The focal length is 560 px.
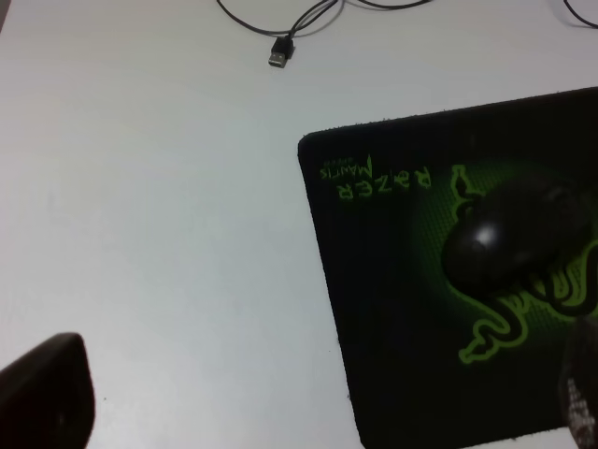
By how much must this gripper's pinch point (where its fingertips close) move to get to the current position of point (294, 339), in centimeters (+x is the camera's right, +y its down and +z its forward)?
(-1.0, 4.2, 24.2)

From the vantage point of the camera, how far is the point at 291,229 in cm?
40.7

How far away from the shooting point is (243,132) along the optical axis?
45.6cm

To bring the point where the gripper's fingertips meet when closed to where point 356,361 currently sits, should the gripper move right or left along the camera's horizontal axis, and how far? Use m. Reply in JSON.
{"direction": "right", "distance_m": 0.029}

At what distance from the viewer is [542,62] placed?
0.489 metres

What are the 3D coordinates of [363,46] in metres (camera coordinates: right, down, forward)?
(0.052, -0.160, 0.502)

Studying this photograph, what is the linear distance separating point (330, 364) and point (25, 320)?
204mm

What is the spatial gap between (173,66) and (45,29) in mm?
133

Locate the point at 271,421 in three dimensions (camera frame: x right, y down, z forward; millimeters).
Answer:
(-20, 116, 340)

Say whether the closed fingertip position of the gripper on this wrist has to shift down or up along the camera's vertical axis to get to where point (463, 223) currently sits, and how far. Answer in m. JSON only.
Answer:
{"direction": "up", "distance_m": 0.033}

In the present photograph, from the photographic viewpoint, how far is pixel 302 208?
416 mm

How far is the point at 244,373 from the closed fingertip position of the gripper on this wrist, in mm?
243

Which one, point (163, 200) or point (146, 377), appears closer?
point (146, 377)

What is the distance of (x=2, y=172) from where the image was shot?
0.442 meters

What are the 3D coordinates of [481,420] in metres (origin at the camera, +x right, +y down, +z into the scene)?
(0.104, 0.113, 0.335)

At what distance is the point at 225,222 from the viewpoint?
41.3 cm

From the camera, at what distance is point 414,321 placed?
0.367m

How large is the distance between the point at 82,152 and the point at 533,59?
38.2cm

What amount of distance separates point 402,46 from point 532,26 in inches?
4.71

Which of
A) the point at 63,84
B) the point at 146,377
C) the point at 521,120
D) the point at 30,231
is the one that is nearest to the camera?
the point at 146,377

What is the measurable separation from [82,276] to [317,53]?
0.883ft

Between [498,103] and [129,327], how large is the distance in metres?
0.332

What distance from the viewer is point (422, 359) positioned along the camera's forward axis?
35.4cm

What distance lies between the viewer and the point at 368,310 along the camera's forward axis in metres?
0.372

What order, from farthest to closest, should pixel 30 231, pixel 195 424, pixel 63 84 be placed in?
pixel 63 84 > pixel 30 231 > pixel 195 424

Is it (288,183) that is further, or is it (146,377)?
(288,183)

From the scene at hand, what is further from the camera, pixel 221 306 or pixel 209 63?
pixel 209 63
